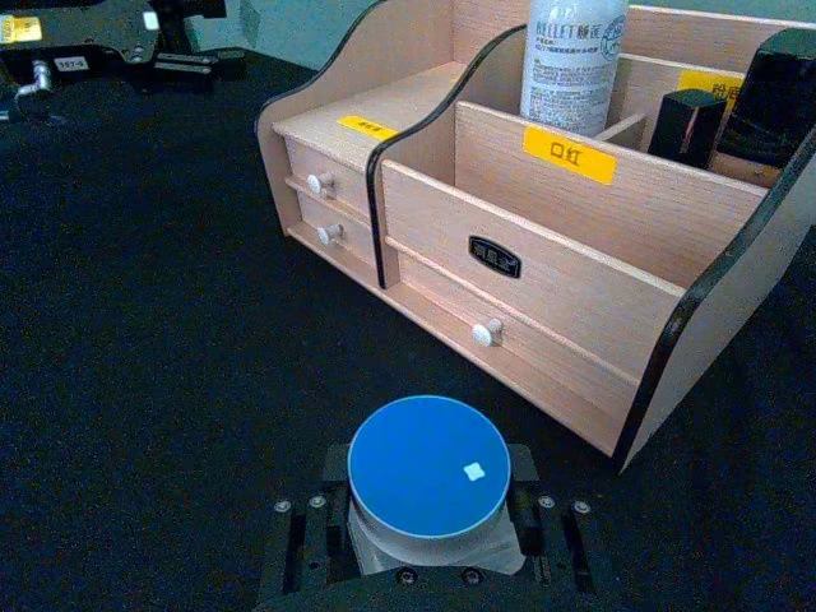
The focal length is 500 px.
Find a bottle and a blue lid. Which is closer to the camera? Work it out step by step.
Bottle: pixel (574, 35), depth: about 22.0 cm
Blue lid: pixel (429, 462), depth: about 14.2 cm
Compare the depths: 14.2 < 22.0
Closer to the camera: blue lid
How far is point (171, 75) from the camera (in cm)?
33.2
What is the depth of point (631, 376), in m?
0.20
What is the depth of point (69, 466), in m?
0.24
